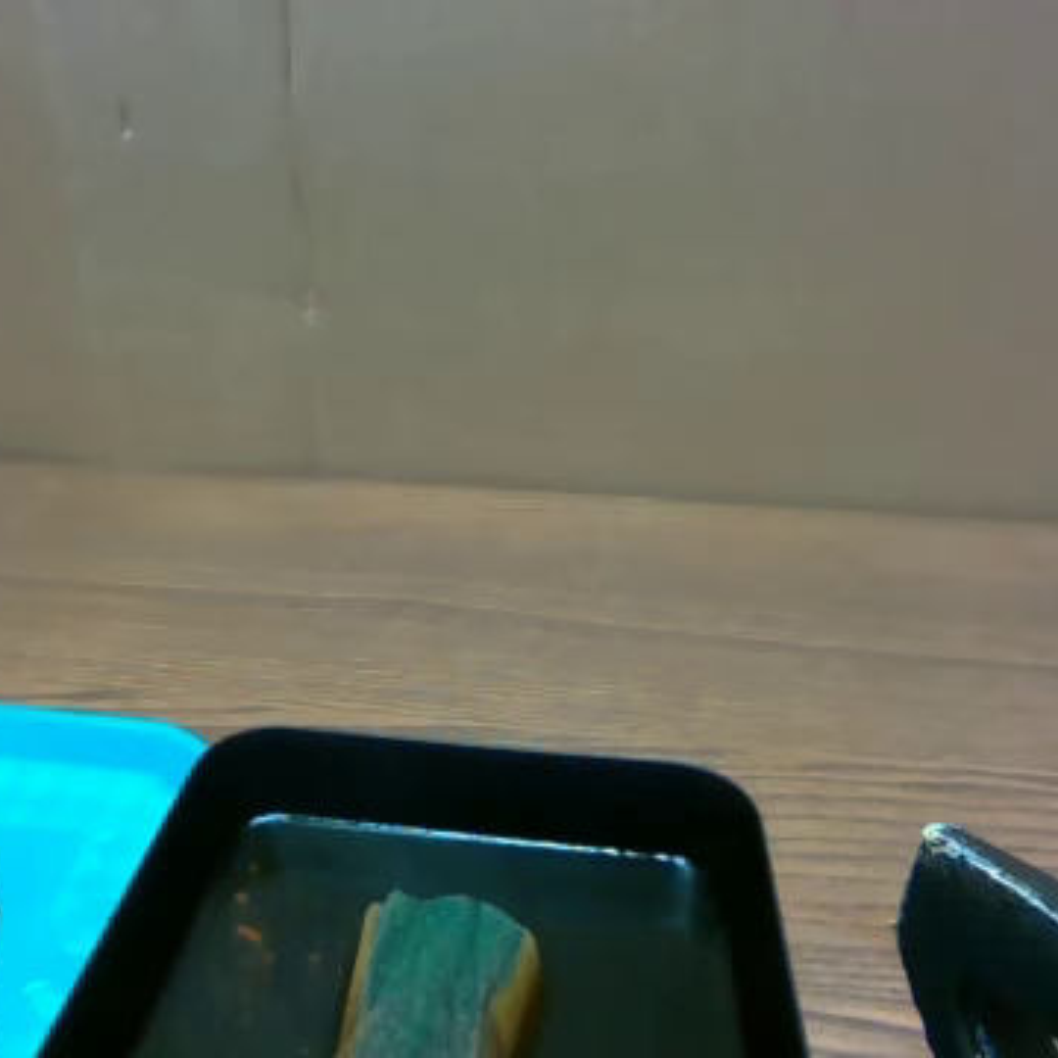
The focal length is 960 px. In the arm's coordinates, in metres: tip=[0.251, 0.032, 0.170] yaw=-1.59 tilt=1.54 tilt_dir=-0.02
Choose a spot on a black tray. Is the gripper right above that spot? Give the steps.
Black tray: pixel (609, 847)
Going straight down, the gripper lands: below the image
Offset right in the image: about 0.060 m
Offset up in the image: about 0.181 m
Image right, in the arm's axes = (cos(yaw), sin(yaw)) = (cos(-1.59), sin(-1.59)) = (-0.019, -1.000)
Image up, in the arm's axes = (-sin(yaw), cos(yaw)) = (1.000, -0.019)
Move = offset right * image right + offset up * image up = 0.060 * (-0.019, -1.000) + 0.181 * (1.000, -0.019) = (0.180, -0.063) m
Target = tip + move = (0.251, 0.032) + (0.180, -0.063) = (0.431, -0.031) m
Distance to move = sqrt(0.180^2 + (-0.063)^2) = 0.191 m
Lined up (within 0.02 m)? 0.191 >= 0.02, so no
